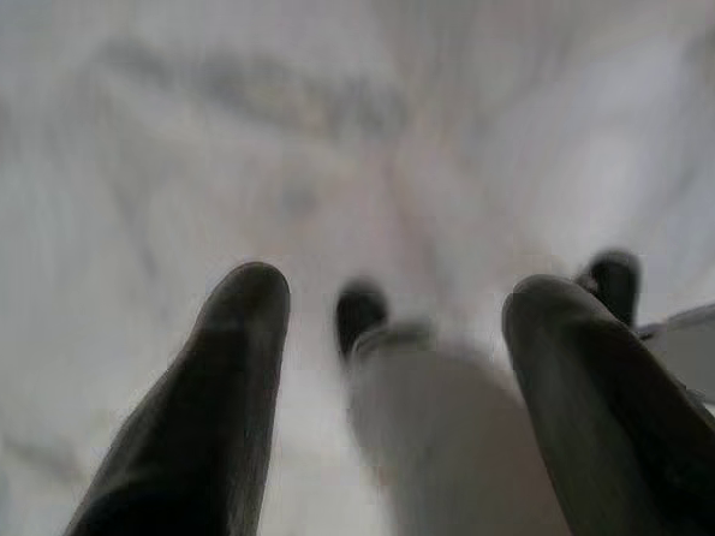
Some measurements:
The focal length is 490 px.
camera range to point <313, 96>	59 centimeters
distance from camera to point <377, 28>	58 centimeters
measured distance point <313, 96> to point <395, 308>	27 centimeters
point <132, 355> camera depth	61 centimeters
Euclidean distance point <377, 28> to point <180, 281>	39 centimeters
